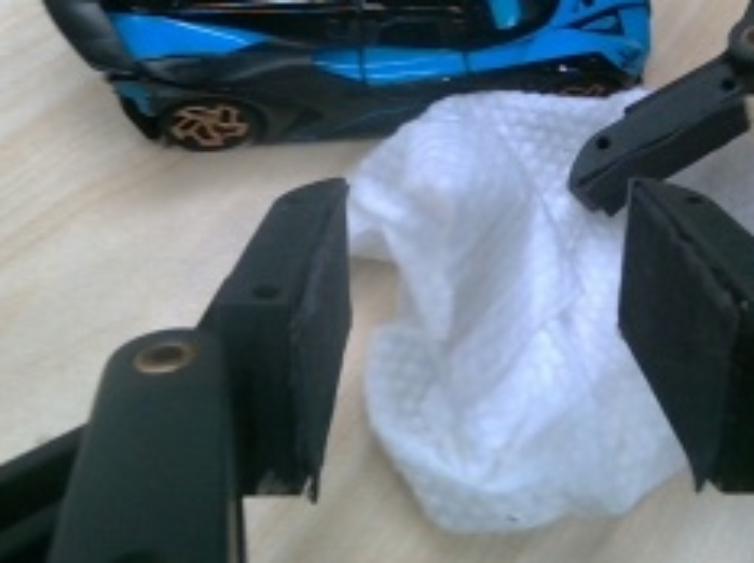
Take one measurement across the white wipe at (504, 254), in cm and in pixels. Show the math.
Actual size ≈ 9.0 cm
Edges: (486, 97), (536, 525)
Apparent size = √((536 - 486)² + (525 - 97)²) = 431 px
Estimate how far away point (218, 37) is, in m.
0.15
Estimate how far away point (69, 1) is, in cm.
14.0
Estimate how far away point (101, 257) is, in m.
0.15
